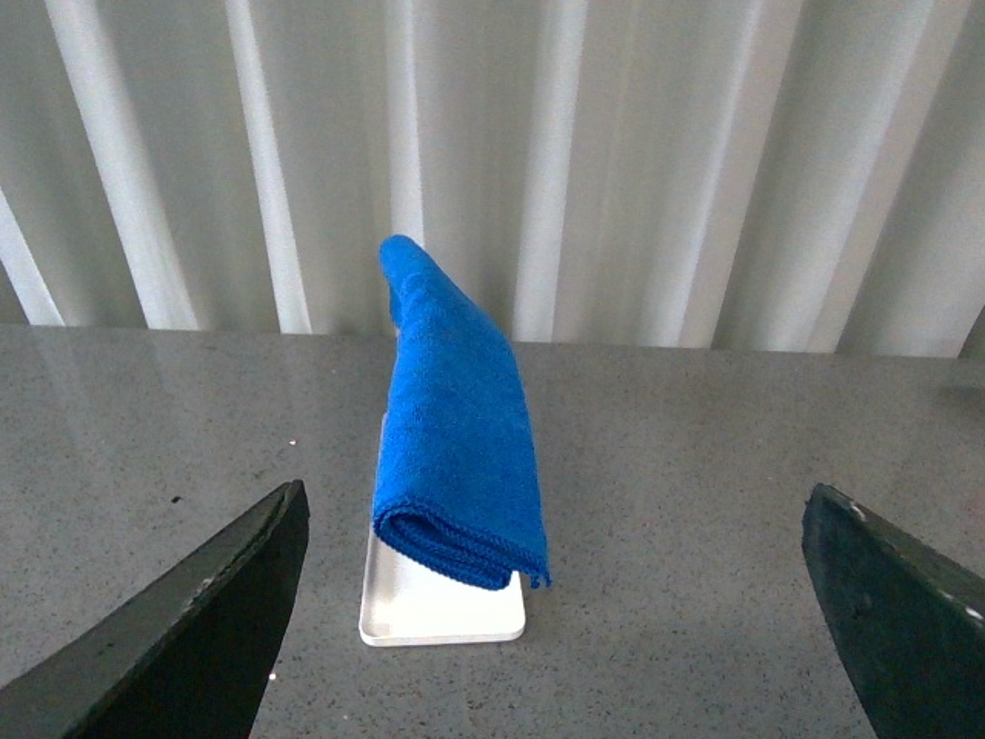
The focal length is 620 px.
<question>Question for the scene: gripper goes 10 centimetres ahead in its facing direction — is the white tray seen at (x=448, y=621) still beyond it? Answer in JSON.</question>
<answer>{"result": true}</answer>
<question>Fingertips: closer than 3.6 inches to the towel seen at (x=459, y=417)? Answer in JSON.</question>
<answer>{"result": false}</answer>
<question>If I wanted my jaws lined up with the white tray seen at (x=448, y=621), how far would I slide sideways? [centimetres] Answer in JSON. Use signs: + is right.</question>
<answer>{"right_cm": -3.7}</answer>
